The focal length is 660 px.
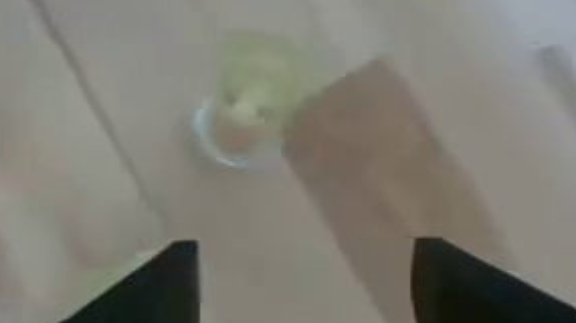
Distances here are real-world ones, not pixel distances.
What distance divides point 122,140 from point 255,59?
1.95 inches

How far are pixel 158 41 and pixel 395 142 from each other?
8.2 cm

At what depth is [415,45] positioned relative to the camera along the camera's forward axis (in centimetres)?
21.8

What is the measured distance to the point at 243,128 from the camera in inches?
8.12

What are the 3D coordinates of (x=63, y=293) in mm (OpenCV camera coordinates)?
(-67, 39, 192)

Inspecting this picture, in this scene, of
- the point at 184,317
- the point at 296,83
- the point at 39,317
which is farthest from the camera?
the point at 296,83

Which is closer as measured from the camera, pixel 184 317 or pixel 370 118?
pixel 184 317

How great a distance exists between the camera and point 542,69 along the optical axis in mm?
223

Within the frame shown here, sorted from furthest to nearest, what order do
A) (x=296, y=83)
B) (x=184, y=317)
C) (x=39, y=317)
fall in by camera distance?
(x=296, y=83), (x=39, y=317), (x=184, y=317)

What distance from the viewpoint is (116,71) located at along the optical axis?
0.20 meters

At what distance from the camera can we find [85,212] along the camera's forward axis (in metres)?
0.20

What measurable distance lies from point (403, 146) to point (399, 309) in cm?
5.1

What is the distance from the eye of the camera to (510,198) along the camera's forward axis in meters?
0.21

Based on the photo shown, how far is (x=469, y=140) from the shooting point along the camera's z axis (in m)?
0.22

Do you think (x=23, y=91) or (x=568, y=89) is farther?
(x=568, y=89)

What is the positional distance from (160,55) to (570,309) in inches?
6.09

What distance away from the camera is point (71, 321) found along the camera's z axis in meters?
0.07

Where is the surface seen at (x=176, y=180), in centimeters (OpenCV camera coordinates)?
(-3.5, 0.6, 20.1)

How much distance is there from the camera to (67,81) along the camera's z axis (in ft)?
0.66

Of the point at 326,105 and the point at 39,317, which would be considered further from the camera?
the point at 326,105

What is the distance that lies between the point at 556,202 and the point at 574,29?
60 mm

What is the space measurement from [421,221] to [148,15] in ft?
0.36

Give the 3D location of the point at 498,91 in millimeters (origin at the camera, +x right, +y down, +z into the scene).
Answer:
(69, -23, 220)
